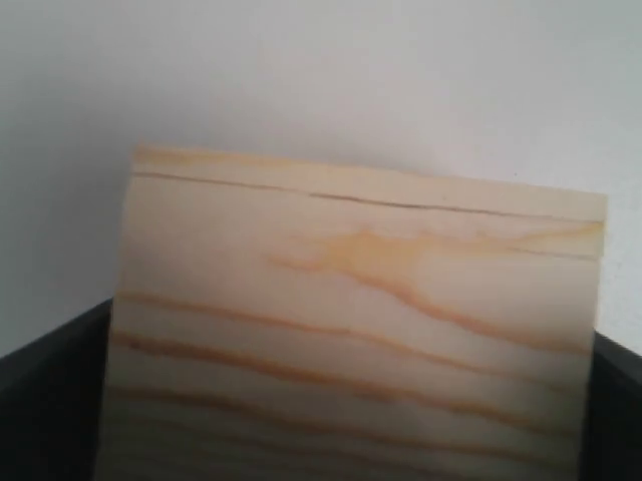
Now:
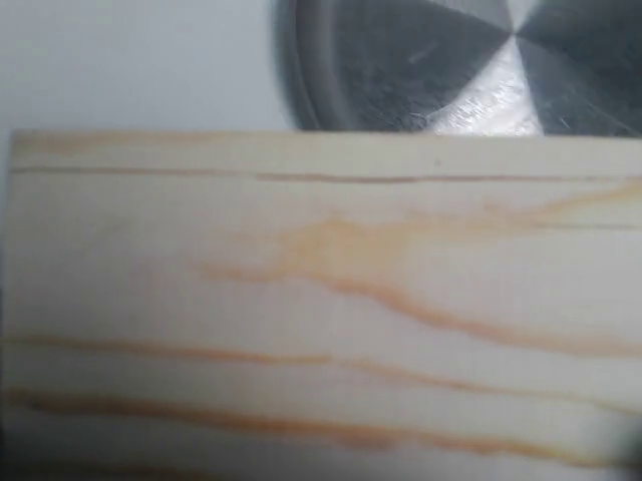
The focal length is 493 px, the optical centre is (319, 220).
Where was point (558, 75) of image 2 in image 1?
out of view
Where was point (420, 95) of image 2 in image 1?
out of view
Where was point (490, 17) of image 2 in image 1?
out of view
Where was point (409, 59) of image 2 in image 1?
out of view
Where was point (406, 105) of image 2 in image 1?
out of view
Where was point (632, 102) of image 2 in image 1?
out of view
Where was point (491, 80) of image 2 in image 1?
out of view
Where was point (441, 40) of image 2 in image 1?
out of view
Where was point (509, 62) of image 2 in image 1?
out of view
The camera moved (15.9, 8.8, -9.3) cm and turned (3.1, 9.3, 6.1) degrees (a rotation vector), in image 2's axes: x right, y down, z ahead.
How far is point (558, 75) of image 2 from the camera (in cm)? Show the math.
Match in image 1: out of view, so can't triangulate
Estimated depth ~ 28.6 cm
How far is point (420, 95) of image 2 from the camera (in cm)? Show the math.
Match in image 1: out of view, so can't triangulate
Estimated depth ~ 27.6 cm
